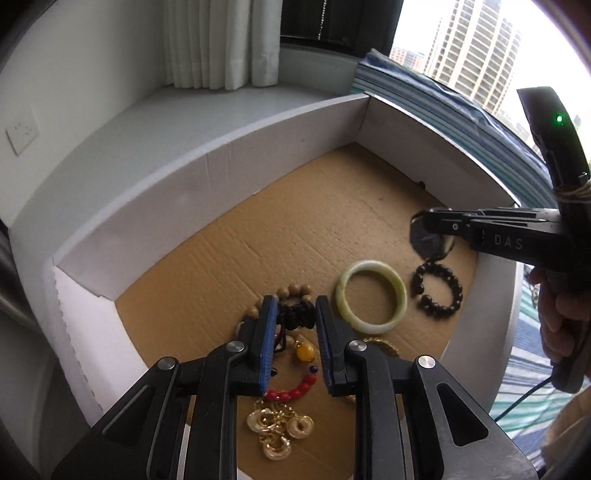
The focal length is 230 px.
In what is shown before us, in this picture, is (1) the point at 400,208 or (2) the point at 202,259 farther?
(1) the point at 400,208

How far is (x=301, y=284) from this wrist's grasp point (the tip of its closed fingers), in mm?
88

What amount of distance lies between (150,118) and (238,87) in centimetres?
24.6

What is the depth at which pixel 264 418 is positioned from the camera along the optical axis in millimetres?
149

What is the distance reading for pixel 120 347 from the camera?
0.142 metres

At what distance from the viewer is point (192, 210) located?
21.4cm

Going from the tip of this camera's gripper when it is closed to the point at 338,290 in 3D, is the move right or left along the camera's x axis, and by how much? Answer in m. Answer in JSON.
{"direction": "right", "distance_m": 0.044}

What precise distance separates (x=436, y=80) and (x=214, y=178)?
2.384 feet

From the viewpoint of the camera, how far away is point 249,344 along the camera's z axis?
0.268ft

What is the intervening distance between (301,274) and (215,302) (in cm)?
9.0

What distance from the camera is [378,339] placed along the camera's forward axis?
193mm

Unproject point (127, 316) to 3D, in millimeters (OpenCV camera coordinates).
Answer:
(-173, 75, 182)

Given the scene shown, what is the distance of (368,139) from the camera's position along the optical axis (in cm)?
35.8

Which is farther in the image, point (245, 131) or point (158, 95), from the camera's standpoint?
point (158, 95)

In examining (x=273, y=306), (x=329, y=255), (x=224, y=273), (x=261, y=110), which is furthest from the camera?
(x=261, y=110)

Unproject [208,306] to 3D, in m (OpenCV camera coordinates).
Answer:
(-0.081, 0.059, 0.202)

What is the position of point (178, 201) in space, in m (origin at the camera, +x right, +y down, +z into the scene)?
(-0.107, -0.040, 0.190)

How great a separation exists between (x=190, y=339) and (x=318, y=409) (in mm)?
132

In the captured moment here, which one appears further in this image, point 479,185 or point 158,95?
point 158,95

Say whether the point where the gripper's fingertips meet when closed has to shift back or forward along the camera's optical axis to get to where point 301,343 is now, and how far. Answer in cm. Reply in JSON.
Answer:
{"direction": "forward", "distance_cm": 5.3}

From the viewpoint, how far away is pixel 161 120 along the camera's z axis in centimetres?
40.1

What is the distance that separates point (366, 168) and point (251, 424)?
0.367 m

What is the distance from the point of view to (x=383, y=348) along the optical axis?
0.625ft

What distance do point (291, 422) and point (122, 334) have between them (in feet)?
0.584

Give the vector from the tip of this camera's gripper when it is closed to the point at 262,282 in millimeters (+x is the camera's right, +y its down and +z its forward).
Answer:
(-30, 3, 91)

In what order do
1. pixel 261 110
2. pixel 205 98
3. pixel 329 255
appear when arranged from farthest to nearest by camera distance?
pixel 205 98 → pixel 261 110 → pixel 329 255

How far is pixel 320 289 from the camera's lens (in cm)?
22.3
